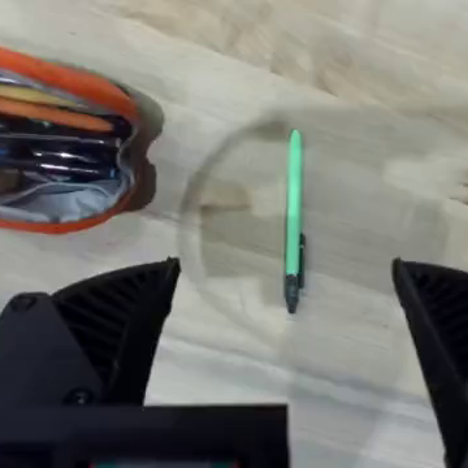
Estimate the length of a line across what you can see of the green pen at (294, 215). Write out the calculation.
Real size: about 14.4 cm
Endpoints: (294, 130), (294, 312)
Apparent size = 312 - 130 = 182 px
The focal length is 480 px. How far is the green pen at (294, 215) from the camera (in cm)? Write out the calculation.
Distance from the camera = focal length * real size / apparent size = 480 * 14.4 / 182 = 38.0 cm
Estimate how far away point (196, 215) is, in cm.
37.4
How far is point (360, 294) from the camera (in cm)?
39.4
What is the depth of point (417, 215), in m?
0.39
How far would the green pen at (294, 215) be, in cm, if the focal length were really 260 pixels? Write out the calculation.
Distance from the camera = focal length * real size / apparent size = 260 * 14.4 / 182 = 20.6 cm
